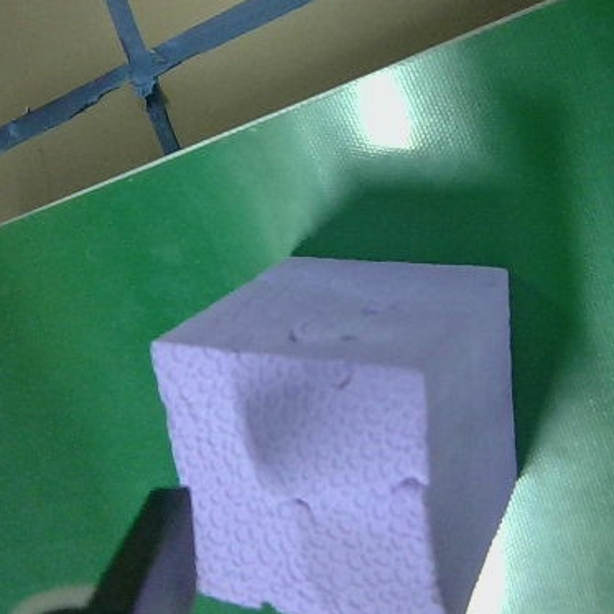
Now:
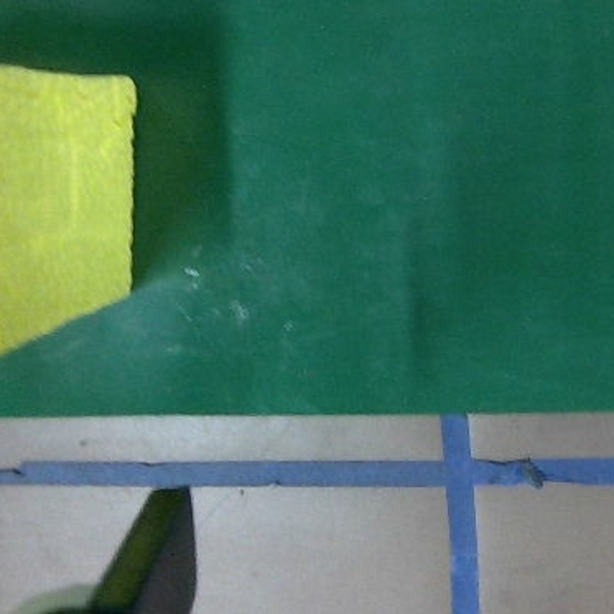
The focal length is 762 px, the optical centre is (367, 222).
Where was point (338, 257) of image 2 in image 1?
out of view
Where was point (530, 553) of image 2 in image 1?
out of view
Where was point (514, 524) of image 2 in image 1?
out of view
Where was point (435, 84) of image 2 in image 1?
out of view
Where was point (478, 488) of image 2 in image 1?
out of view
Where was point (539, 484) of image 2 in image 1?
out of view
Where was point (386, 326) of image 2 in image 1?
out of view
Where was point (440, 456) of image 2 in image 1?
out of view
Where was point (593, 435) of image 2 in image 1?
out of view
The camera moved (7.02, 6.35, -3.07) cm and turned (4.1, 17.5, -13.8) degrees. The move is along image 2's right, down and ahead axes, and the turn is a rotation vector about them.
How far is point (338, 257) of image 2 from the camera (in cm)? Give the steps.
In image 1: out of view, so can't triangulate
Depth by eye ≈ 20.1 cm
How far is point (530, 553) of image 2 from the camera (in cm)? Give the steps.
In image 1: out of view, so can't triangulate
Depth by eye ≈ 28.0 cm
